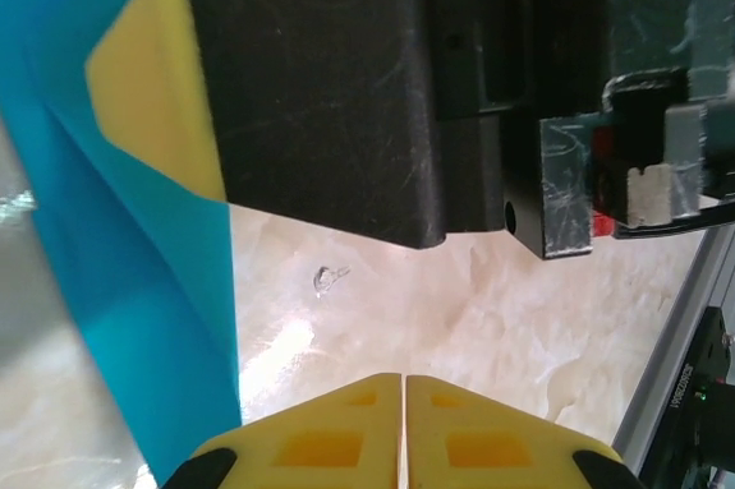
Along the tool axis, the rail at column 692, row 323 sits beyond the tool tip by 25.5 centimetres.
Along the tool axis, the paper at column 115, row 287 sits beyond the tool tip by 2.7 centimetres.
Measured left/right from the fingertips, the paper at column 115, row 287 sits 6.7 centimetres left.
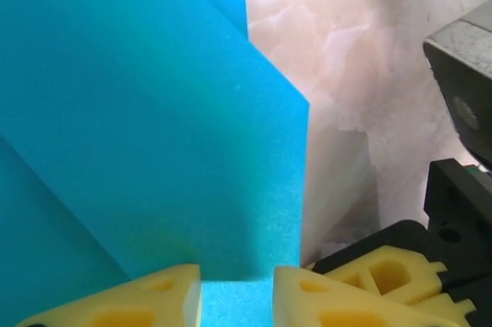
Measured left/right from the fingertips, the paper at column 85, row 89 sits 2.5 centimetres left.
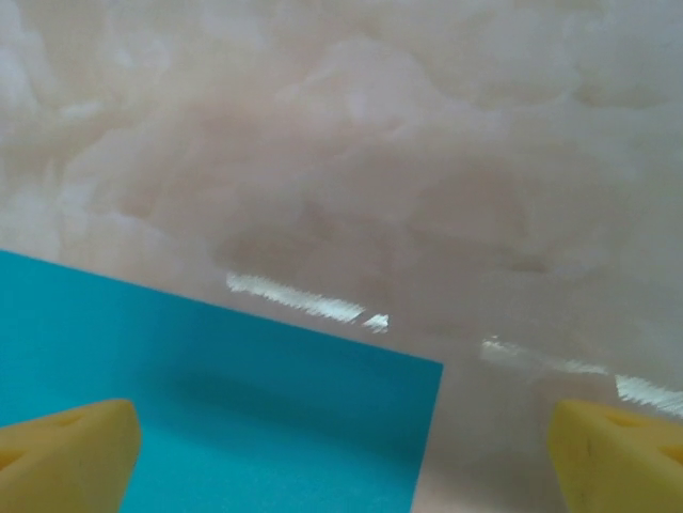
Measured left/right from the fingertips, the sheet at column 213, row 417 sits 3.6 centimetres left.
